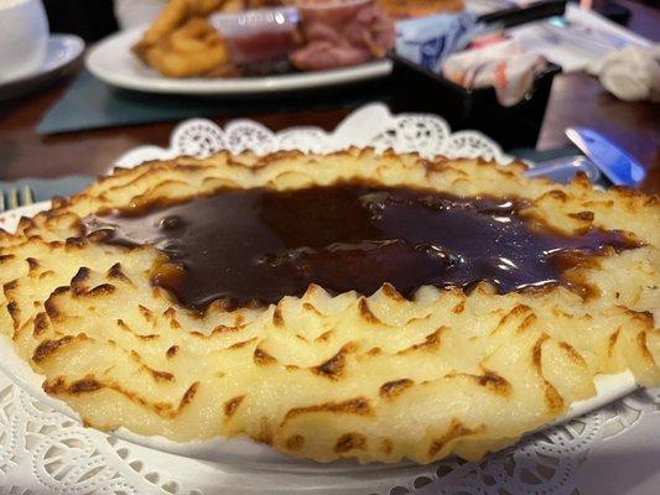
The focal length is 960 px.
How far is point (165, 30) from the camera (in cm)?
73.3
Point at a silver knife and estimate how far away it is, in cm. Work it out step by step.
Position in the image: (607, 156)
Opposite edges: (568, 128), (640, 181)
Apparent size = √((640 - 568)² + (181 - 128)²) = 89 px
True size ≈ 5.2 cm
Distance from the camera = focal length · true size / apparent size = 960 · 5.2 / 89 = 56.1 cm
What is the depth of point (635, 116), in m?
0.66
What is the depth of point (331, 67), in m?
0.71
